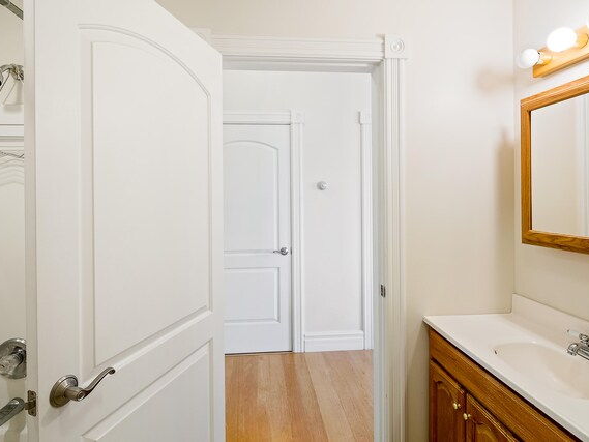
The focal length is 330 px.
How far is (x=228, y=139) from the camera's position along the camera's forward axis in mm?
2873

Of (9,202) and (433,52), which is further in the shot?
(433,52)

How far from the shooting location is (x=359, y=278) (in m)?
3.04

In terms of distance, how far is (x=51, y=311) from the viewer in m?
0.73

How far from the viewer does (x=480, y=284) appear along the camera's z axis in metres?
1.60

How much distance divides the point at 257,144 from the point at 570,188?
221cm

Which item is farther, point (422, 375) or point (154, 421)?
point (422, 375)

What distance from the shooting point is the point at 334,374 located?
103 inches

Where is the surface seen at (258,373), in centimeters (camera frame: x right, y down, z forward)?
(-29, 121, 263)

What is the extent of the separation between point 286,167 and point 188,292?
1929mm

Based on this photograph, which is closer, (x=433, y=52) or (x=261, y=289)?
(x=433, y=52)

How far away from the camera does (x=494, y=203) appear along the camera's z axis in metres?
1.59

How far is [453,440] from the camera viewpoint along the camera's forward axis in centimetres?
132

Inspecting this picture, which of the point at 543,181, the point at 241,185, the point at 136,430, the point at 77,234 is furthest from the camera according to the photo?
the point at 241,185

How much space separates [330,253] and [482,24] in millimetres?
1960

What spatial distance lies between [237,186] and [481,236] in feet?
6.39

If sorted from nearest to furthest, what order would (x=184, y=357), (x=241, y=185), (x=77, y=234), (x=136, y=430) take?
1. (x=77, y=234)
2. (x=136, y=430)
3. (x=184, y=357)
4. (x=241, y=185)

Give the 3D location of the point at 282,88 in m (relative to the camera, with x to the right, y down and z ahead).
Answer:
(-0.11, -1.16, 2.91)

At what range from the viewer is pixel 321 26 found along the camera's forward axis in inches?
59.6

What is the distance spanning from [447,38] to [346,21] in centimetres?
48

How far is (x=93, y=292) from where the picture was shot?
2.71ft

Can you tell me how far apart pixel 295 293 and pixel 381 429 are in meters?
1.45

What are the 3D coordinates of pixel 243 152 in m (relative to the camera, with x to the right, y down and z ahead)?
(-0.45, -0.60, 2.89)
